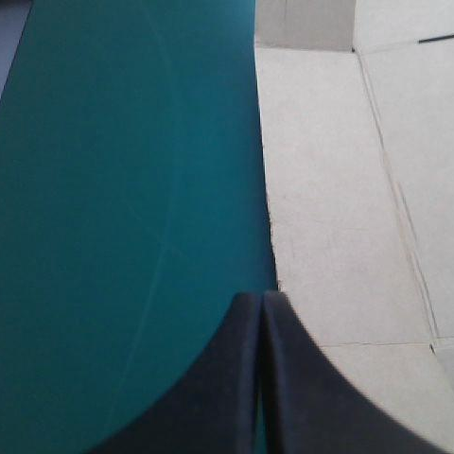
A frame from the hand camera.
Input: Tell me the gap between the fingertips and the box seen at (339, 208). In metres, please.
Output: Approx. 0.254 m.
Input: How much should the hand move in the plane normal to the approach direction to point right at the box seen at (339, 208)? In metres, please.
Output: Right 0.063 m, down 0.061 m.
